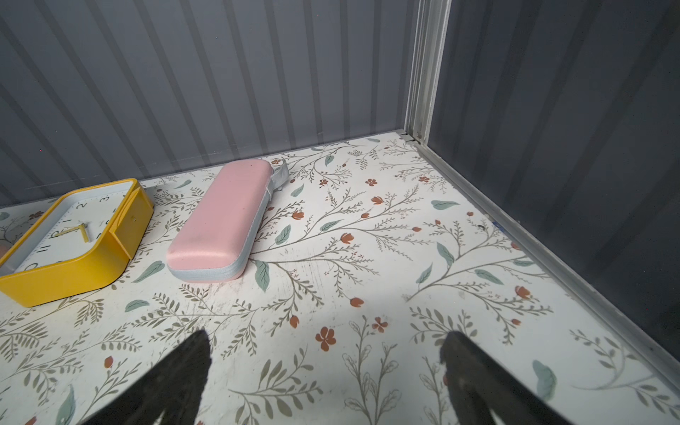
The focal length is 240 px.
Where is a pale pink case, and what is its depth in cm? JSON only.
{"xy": [209, 251], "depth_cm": 22.3}
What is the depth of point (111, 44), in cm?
32.5
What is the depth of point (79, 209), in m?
0.31
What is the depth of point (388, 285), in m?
0.23
